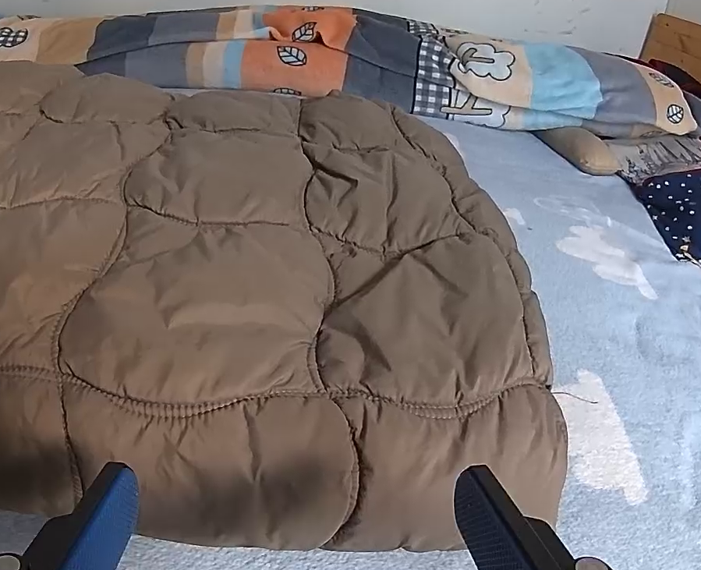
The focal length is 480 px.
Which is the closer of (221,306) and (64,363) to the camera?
(64,363)

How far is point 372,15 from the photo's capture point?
768mm

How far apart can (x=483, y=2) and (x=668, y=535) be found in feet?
4.00

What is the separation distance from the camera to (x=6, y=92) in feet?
0.86

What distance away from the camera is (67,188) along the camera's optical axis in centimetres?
20.3

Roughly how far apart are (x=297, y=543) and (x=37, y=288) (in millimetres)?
137

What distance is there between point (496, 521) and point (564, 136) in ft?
2.65

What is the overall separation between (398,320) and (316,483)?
7.1cm

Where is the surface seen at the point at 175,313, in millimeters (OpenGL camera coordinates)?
(-62, -9, -164)

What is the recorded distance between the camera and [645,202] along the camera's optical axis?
26.65 inches

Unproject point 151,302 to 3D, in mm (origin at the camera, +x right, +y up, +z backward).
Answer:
(-72, -6, -164)

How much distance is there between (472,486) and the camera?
0.10 meters

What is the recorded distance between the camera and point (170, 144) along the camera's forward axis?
10.01 inches

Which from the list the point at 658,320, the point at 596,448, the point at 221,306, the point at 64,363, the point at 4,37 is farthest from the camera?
the point at 4,37

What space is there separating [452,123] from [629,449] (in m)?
0.62

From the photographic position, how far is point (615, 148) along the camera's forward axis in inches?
28.96

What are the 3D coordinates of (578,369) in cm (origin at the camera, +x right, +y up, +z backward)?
(15.7, -5.3, -29.7)

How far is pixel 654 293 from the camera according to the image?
1.387 ft

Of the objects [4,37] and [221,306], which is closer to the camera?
[221,306]

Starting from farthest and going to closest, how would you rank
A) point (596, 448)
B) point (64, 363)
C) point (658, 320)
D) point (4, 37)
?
point (4, 37)
point (658, 320)
point (596, 448)
point (64, 363)

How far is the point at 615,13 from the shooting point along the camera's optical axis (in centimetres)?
103.9

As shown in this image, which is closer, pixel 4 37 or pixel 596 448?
pixel 596 448

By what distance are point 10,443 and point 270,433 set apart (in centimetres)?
9.4
